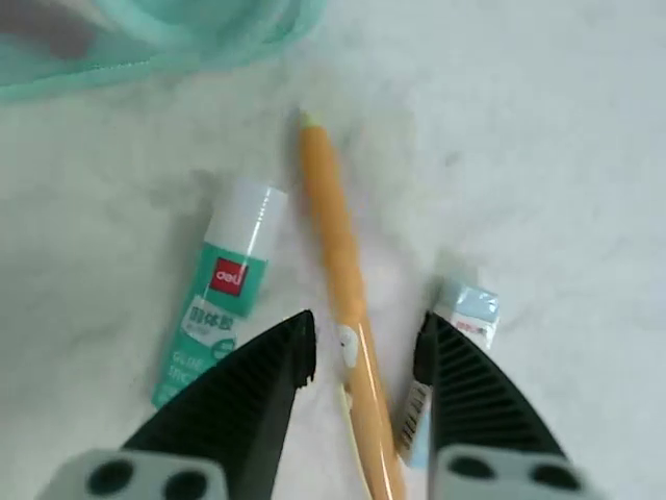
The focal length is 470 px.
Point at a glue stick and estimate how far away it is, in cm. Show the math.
Position in the image: (220, 302)
Edges: (191, 288), (252, 310)
Apparent size = sqrt((252 - 191)**2 + (310 - 288)**2) = 65 px
True size ~ 1.9 cm
Distance = focal length * true size / apparent size = 470 * 1.9 / 65 = 13.7 cm
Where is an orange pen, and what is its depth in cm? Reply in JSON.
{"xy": [343, 302], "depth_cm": 15.3}
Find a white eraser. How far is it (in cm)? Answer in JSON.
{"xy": [475, 306], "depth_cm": 15.8}
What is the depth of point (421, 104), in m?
0.16
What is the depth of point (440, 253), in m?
0.17
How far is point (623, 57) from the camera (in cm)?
18.0
